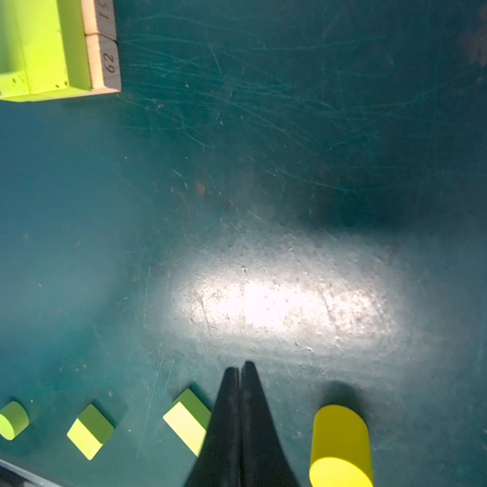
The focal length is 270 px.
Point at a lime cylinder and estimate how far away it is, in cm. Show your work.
Pixel: (10, 421)
Edges: (2, 409), (21, 431)
Apparent size = sqrt((21 - 2)^2 + (431 - 409)^2) = 29 px
Physical size ≈ 3.0 cm
Depth = focal length * physical size / apparent size = 270 * 3.0 / 29 = 27.9 cm
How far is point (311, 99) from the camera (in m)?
0.13
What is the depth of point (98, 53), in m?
0.15
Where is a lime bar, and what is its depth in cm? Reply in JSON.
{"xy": [186, 421], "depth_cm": 18.9}
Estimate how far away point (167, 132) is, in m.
0.16
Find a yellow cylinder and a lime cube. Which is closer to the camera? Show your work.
Yellow cylinder: at (341, 447), depth ≈ 13.7 cm
Lime cube: at (89, 431), depth ≈ 22.9 cm
Compare the depths: 13.7 < 22.9
Closer to the camera: yellow cylinder
